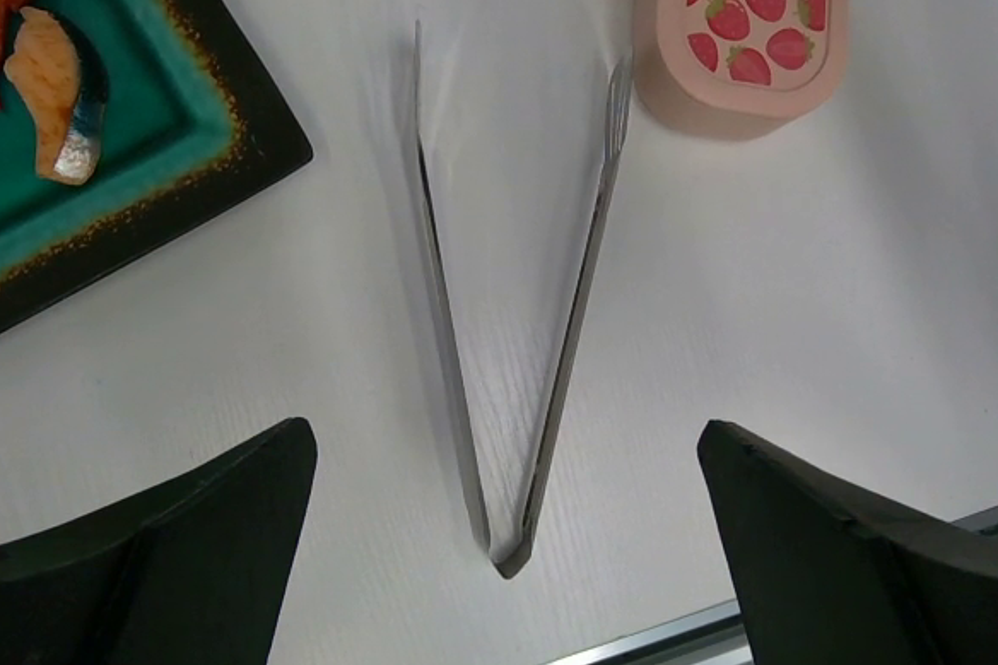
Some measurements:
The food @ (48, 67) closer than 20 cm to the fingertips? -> No
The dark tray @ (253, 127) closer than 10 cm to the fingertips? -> No
